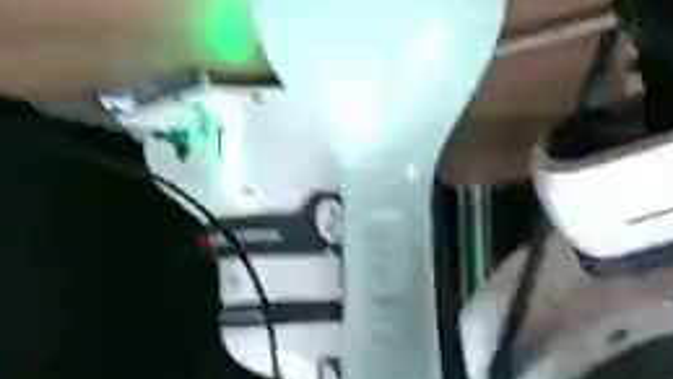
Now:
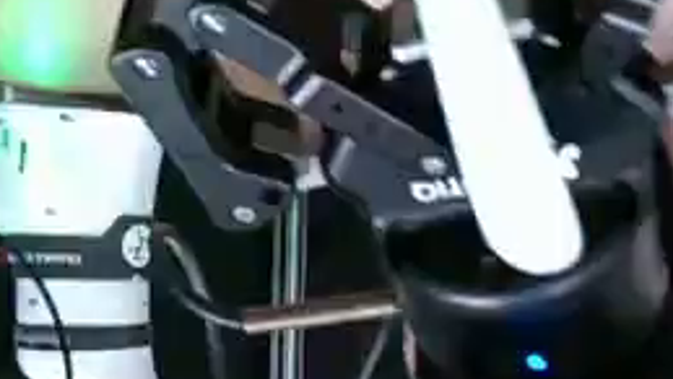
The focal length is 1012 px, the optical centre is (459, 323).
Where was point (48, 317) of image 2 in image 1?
[251, 293]
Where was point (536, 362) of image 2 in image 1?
out of view
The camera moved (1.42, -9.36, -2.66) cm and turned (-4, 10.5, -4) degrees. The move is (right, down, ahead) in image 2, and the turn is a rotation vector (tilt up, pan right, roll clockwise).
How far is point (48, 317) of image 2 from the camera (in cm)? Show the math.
Match in image 1: (251, 293)
Lens distortion: small
Without the rotation = (251, 293) rotated by (4, -10.5, 4) degrees = (52, 196)
Disparity in y = 196 - 317 = -121 px
Pixels from centre = 196 - 323 = -127 px
Depth = (focal length * move down - pixels from centre * move ahead) / disparity = (1012 * (-9.36) - (-127) * (-2.66)) / (-121) = (-9472.32 - 337.82) / (-121) = -9810.14 / (-121) = 81.1 cm
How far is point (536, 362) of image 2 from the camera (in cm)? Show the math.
Match in image 1: out of view, so can't triangulate
Depth by eye ≈ 25.3 cm
